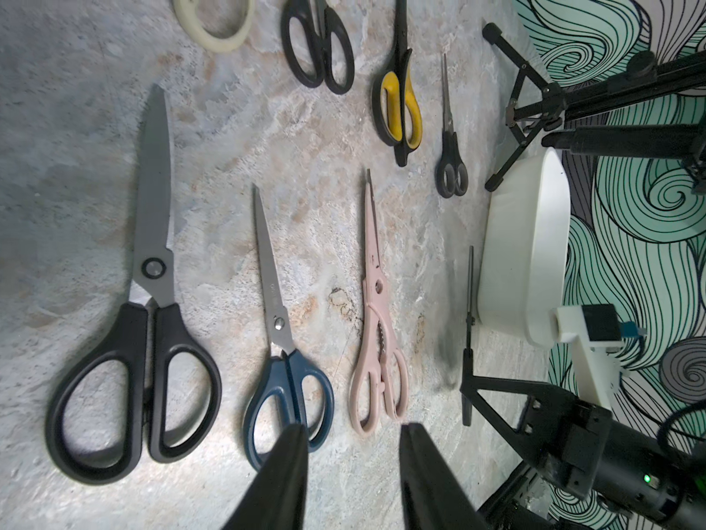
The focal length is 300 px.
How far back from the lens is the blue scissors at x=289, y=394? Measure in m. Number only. 0.191
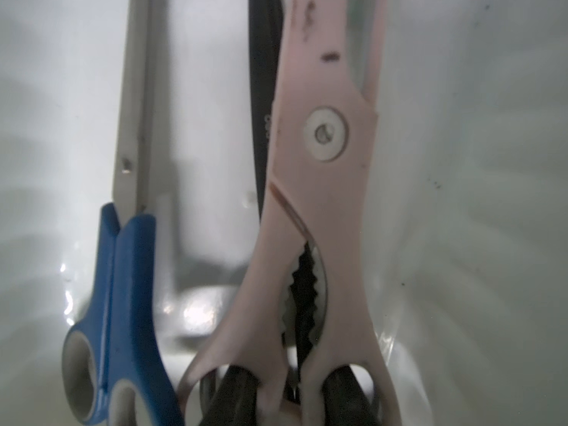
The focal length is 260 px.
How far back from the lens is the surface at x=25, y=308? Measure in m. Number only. 0.100
